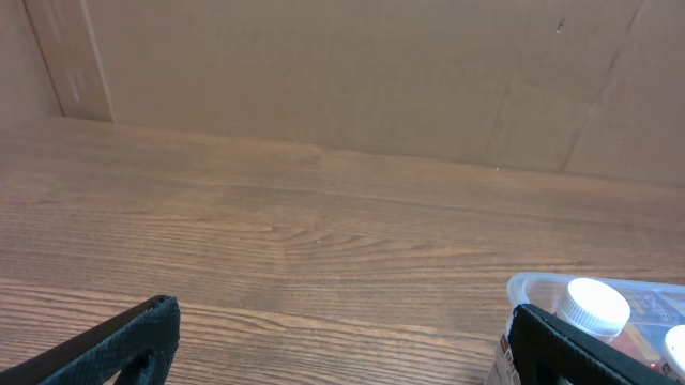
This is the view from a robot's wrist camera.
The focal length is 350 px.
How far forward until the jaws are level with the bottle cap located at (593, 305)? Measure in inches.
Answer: 2.7 inches.
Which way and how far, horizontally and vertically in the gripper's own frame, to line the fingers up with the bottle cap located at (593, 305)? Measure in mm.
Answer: Right by 133 millimetres, then down by 61 millimetres.
